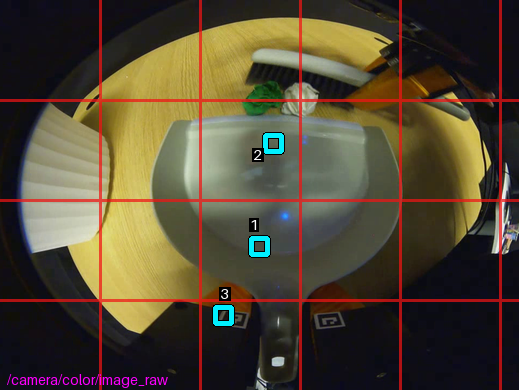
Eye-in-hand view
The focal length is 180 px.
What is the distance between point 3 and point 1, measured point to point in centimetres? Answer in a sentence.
I get 7.8 cm.
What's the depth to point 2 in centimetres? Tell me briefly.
About 14.5 cm from the camera.
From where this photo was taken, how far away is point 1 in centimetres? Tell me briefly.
Around 13.8 cm.
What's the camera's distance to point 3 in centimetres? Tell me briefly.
Estimated at 6.4 cm.
